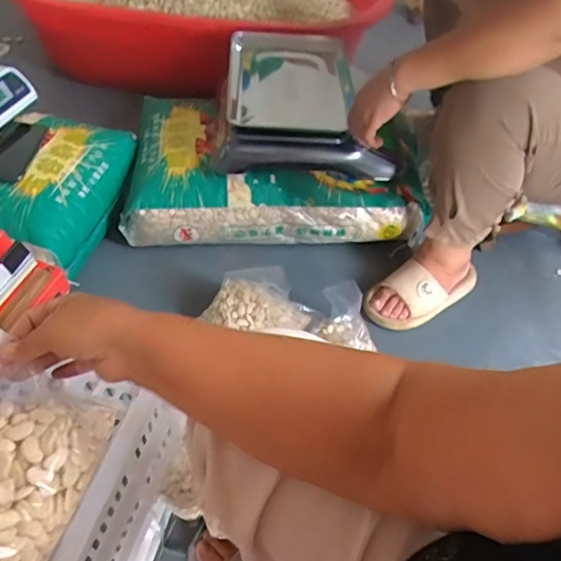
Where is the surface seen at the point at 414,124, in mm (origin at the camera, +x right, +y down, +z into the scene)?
(320, -371, 1251)

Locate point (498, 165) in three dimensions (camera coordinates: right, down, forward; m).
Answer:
(0.306, -0.162, 0.740)

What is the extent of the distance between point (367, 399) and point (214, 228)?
67.6 centimetres

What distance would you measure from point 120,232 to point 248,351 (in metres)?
0.685

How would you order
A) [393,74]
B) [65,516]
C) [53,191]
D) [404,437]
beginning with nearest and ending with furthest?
[404,437] < [65,516] < [393,74] < [53,191]

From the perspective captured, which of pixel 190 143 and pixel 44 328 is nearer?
pixel 44 328

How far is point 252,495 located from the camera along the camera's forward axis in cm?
42.6

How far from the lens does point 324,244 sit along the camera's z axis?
3.449ft

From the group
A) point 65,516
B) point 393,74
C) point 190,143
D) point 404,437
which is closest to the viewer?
point 404,437

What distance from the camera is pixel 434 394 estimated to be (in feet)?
1.123

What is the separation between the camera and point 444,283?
99.1cm

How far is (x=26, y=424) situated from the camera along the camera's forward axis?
43.7cm

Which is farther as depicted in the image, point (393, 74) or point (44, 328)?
point (393, 74)

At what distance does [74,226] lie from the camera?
3.023ft

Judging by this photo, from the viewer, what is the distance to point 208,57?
111.1 centimetres

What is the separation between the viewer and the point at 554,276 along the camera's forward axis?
3.533ft

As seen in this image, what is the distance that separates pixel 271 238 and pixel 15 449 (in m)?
0.671

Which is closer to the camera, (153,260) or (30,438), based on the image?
(30,438)

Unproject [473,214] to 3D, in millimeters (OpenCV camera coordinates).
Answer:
(298, -102, 811)

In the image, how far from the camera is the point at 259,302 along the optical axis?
903 mm

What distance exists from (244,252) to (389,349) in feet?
1.082

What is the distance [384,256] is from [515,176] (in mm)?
400

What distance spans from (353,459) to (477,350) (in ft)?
2.092
